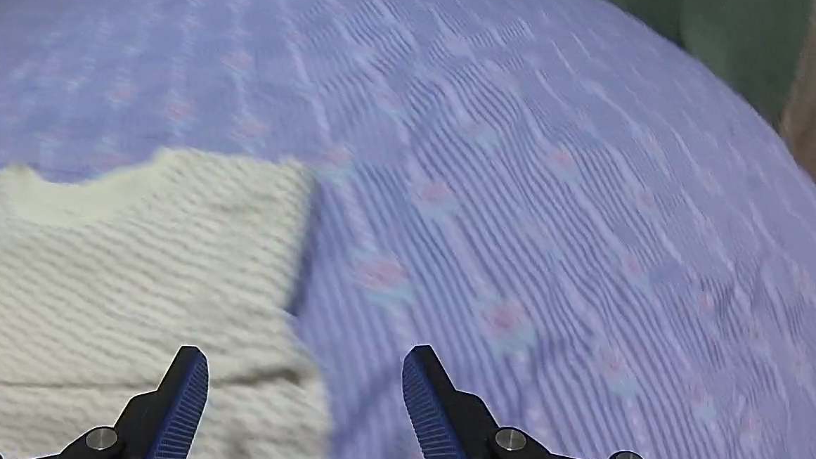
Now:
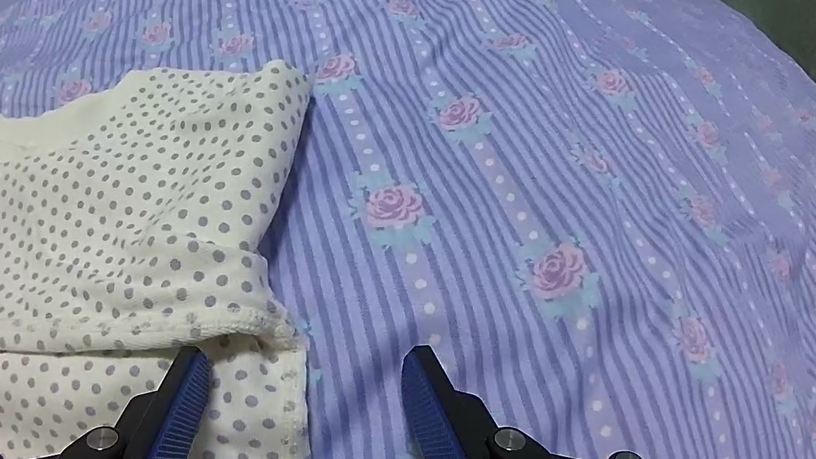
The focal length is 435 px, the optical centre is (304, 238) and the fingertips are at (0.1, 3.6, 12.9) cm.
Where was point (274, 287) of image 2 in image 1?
[298, 336]
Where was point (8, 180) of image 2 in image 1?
[63, 242]
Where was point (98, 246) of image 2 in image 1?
[155, 302]
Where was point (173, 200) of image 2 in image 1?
[217, 269]
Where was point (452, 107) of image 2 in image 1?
[428, 191]
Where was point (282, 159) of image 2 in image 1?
[300, 240]
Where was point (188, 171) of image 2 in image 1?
[227, 246]
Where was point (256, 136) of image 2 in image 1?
[279, 220]
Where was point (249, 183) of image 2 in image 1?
[276, 258]
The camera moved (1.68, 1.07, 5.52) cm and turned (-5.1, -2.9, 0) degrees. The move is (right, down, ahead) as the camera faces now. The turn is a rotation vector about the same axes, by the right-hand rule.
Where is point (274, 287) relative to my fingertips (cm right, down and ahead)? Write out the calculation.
Same point in image 1: (298, 336)
Lens distortion: small
With the camera's turn undone = (298, 336) rotated by (5.1, 2.9, 0) degrees = (320, 296)
Disparity in x = 320 - 274 = 46 px
Pixels from centre = 320 - 304 = 16 px
Depth = (focal length * move right - pixels from centre * move ahead) / disparity = (435 * 1.68 - 16 * 5.52) / 46 = (730.8 - 88.32) / 46 = 642.48 / 46 = 14.0 cm
Right of the camera = (x - centre x) * depth / focal length = (274 - 304) * 14.0 / 435 = -1.0 cm
Down from the camera = (y - centre y) * depth / focal length = (287 - 238) * 14.0 / 435 = 1.6 cm
Offset = (right, down, depth) - fingertips = (-1.0, 1.6, 14.0) - (0.1, 3.6, 12.9) = (-1.1, -2.0, 1.1) cm
Is that point where the fingertips would close? no
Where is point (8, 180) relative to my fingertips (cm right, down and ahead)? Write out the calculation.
Same point in image 1: (63, 242)
Lens distortion: too large to triangulate
Depth ~ 17.4 cm
Right of the camera ~ -14.3 cm
Down from the camera ~ -2.8 cm
Offset = (right, down, depth) - fingertips = (-14.3, -2.8, 17.4) - (0.1, 3.6, 12.9) = (-14.4, -6.4, 4.5) cm
Is that point where the fingertips would close? no
